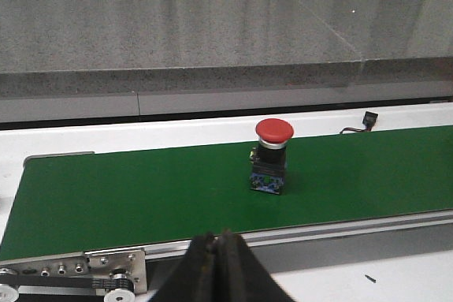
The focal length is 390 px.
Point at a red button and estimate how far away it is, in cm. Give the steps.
Position in the image: (274, 130)
Edge pixels: (256, 130), (293, 130)
Apparent size = 293 - 256 = 37 px
Actual size: about 3.9 cm
Distance from the camera = focal length * actual size / apparent size = 390 * 3.9 / 37 = 41.1 cm
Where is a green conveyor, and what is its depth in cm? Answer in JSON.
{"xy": [79, 203], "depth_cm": 40.3}
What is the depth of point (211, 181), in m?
0.437
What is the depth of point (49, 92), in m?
0.594
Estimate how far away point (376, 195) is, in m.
0.429
